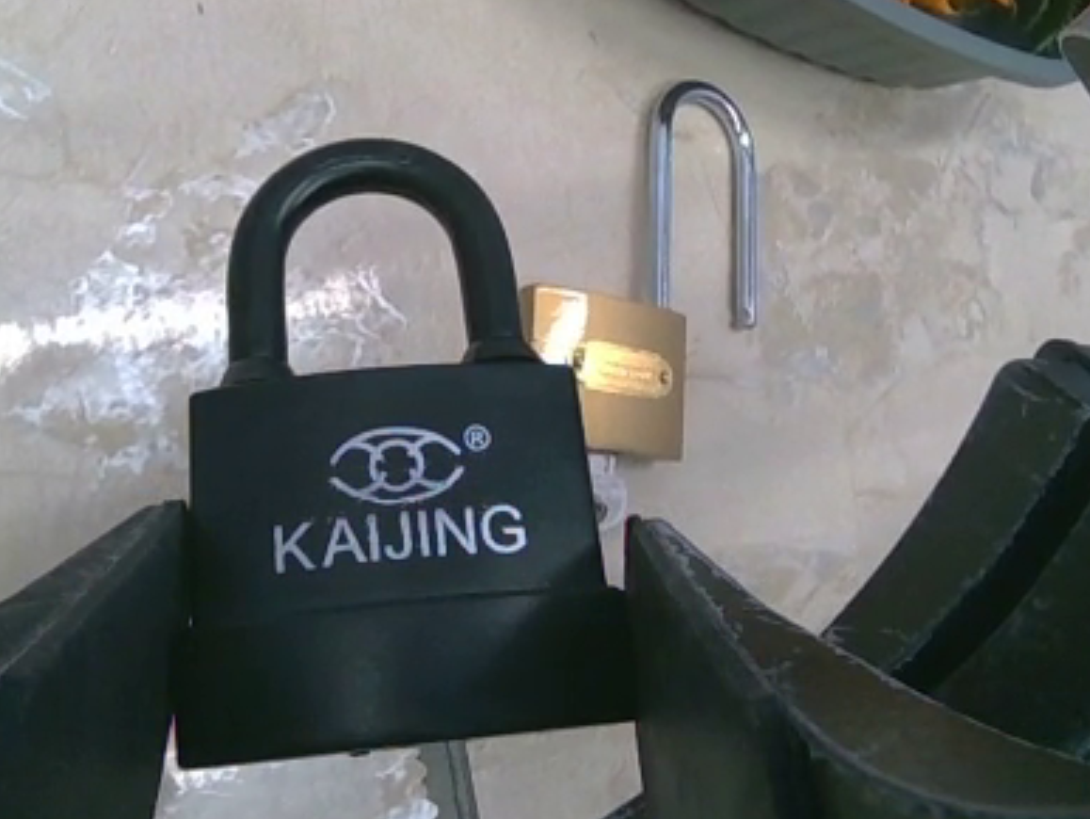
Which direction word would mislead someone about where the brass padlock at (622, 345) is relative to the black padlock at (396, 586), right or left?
left
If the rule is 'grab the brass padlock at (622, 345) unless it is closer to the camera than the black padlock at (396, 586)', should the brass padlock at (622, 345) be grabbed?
yes
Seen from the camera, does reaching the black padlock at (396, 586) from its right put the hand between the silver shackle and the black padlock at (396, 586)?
yes
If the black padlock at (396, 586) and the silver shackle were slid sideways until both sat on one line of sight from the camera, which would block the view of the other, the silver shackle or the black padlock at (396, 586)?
the black padlock
